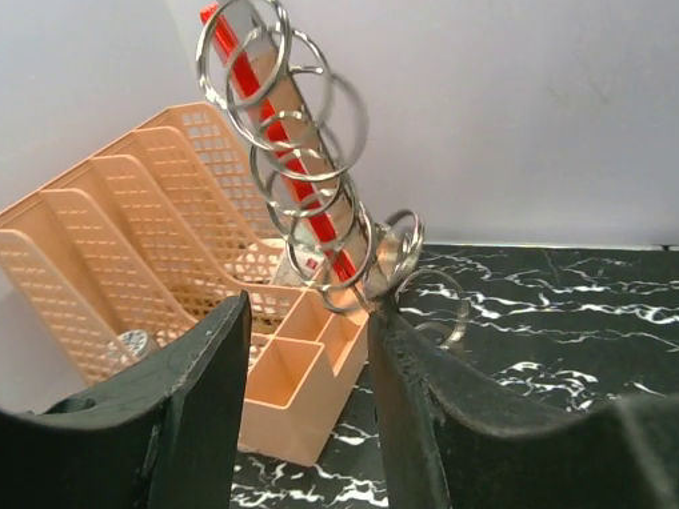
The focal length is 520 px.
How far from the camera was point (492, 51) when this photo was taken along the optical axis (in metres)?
0.632

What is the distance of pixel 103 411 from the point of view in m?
0.069

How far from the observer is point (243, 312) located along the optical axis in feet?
0.440

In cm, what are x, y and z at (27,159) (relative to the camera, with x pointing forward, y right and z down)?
(61.6, -38.2, -11.7)

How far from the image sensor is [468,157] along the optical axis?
727 mm

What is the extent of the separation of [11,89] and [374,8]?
453mm

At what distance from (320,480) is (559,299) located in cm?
34.3

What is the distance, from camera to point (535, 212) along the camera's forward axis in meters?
0.733

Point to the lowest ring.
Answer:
[399, 249]

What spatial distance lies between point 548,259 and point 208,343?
65.2 centimetres

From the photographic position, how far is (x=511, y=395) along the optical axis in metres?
0.083

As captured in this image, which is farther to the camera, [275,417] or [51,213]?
[51,213]

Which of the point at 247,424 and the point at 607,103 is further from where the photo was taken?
the point at 607,103

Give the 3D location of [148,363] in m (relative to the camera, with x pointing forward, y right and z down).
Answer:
(0.094, -0.035, 0.020)

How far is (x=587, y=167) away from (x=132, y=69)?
63.5 cm

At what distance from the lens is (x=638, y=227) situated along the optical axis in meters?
0.687

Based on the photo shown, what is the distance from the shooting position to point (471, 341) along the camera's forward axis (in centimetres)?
60.1

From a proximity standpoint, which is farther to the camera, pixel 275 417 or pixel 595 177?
pixel 595 177
